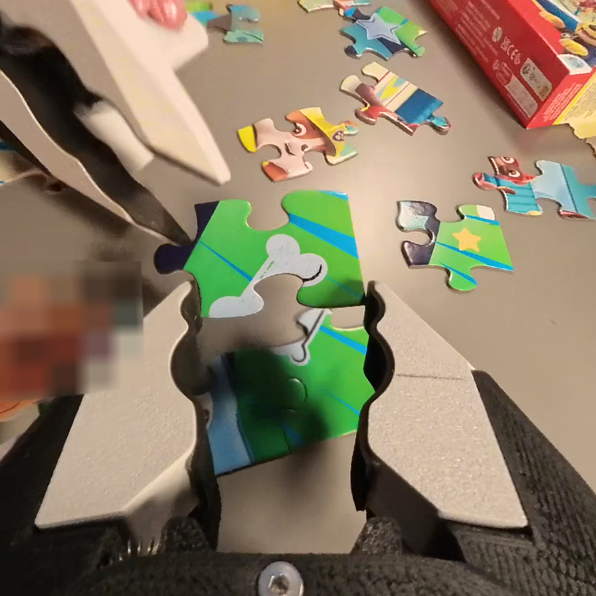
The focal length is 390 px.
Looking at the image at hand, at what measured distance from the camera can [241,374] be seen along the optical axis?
16.1 centimetres

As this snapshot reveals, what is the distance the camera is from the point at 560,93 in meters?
0.255

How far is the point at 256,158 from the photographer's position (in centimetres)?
22.5

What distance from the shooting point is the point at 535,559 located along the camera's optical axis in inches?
2.19

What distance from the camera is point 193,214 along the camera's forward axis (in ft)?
0.647

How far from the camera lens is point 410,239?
0.212 m

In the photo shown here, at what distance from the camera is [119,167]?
16.1 cm

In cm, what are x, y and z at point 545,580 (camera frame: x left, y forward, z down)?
(-3.4, 5.3, 4.0)

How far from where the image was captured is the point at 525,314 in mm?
199

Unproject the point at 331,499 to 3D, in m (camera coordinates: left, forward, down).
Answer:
(-0.012, 0.142, 0.077)

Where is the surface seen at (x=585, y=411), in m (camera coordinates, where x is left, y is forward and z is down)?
(-0.130, 0.178, 0.052)

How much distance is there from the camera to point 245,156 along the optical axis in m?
0.224
